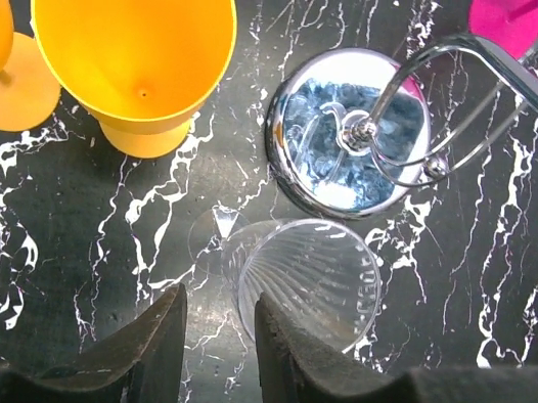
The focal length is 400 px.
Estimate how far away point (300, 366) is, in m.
0.08
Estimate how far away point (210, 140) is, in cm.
33.4
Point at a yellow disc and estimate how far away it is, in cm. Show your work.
Position in the image: (154, 145)
Edges: (109, 141), (183, 139)
Span in pixels = √((183 − 109)² + (141 − 139)²) = 74 px
Physical span ≈ 5.9 cm
Distance from the camera = focal length × physical span / span in pixels = 400 × 5.9 / 74 = 31.9 cm
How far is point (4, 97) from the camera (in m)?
0.30
